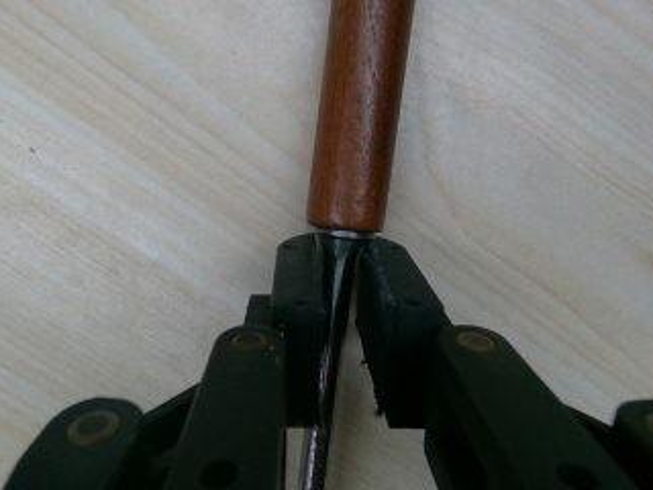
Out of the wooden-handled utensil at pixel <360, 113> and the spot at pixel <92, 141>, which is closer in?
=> the wooden-handled utensil at pixel <360, 113>
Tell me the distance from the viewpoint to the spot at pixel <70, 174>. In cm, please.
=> roughly 10.8 centimetres
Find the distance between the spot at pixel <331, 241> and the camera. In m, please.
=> roughly 0.090 metres
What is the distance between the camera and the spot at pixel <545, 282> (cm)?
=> roughly 12.1 centimetres
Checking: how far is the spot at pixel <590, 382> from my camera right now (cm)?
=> roughly 12.5 centimetres
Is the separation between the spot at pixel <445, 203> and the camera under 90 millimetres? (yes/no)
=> no
